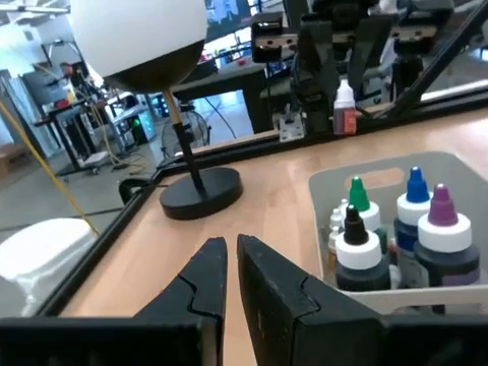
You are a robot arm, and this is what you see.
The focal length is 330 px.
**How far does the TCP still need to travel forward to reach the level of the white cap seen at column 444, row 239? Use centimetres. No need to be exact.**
9

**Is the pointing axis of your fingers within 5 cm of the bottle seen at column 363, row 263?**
no

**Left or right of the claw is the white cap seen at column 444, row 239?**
right

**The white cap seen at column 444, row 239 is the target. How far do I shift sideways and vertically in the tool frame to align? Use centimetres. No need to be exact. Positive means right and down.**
[15, 5]

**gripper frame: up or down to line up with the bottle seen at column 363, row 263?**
down

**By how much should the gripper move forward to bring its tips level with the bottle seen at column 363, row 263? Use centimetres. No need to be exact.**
9

